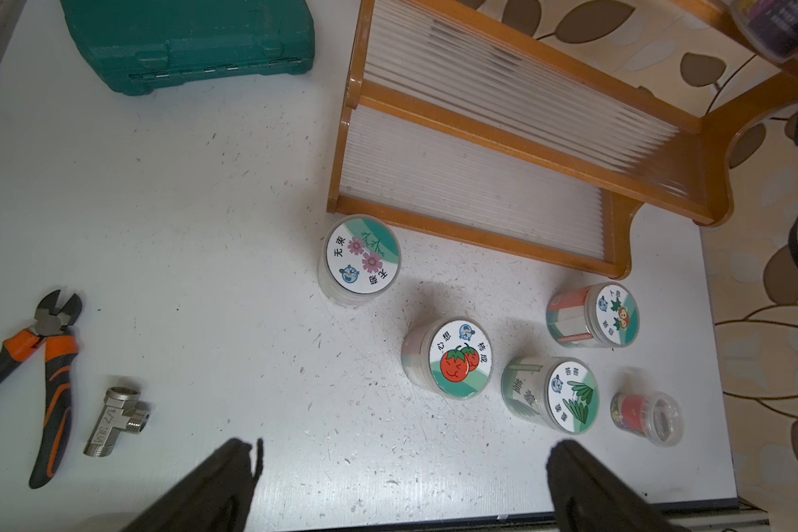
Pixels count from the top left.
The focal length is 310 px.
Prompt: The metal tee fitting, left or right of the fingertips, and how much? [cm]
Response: 25.7 to the left

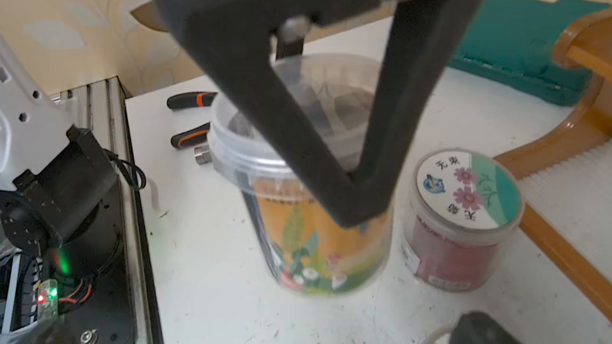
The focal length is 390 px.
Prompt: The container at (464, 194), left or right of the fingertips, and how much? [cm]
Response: 16.5 to the right

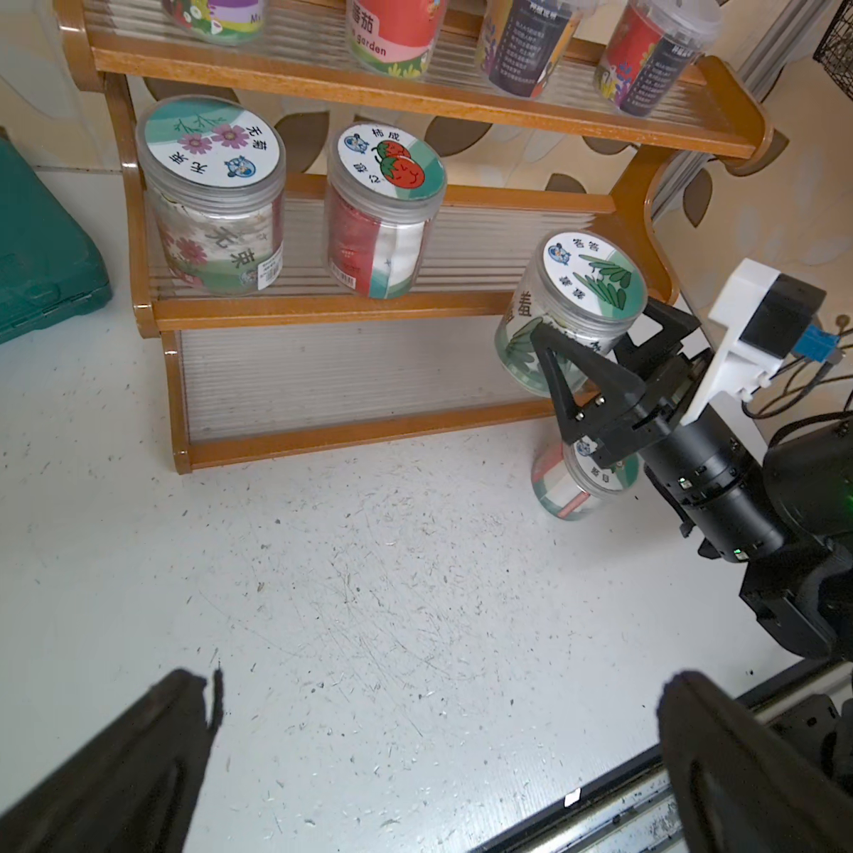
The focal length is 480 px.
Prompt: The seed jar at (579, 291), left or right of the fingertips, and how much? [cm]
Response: 9.4 to the right

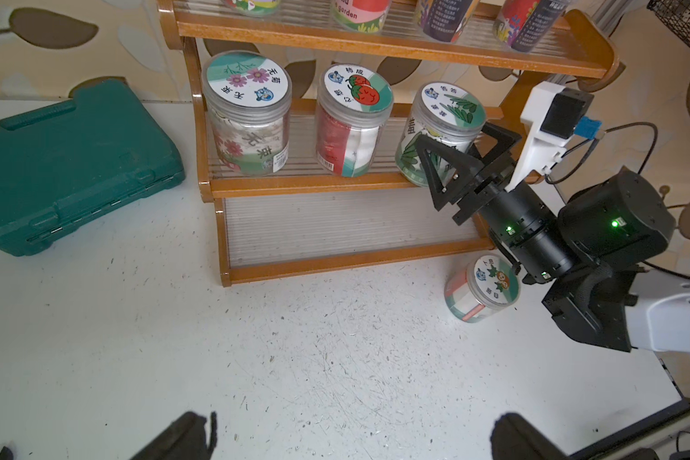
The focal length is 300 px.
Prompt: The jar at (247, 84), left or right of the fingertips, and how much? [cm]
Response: 10.0 to the left

